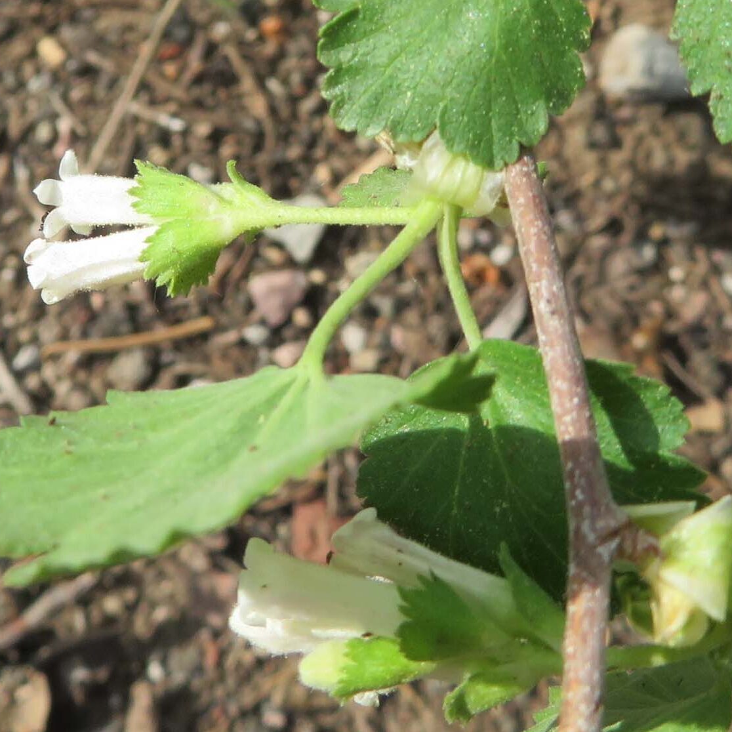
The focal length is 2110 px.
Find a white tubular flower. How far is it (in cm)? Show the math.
Location: (414, 564)
Endpoints: (334, 534), (513, 602)
Apparent size = √((513 − 334)² + (602 − 534)²) = 191 px
True size ≈ 1.1 cm
Distance = focal length × true size / apparent size = 2110 × 1.1 / 191 = 12.2 cm
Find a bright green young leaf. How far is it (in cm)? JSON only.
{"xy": [147, 468], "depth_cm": 10.7}
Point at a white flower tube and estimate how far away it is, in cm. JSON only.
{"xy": [307, 604], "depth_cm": 11.8}
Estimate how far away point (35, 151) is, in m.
0.219
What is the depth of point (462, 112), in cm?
11.7
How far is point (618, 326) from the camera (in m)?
0.203
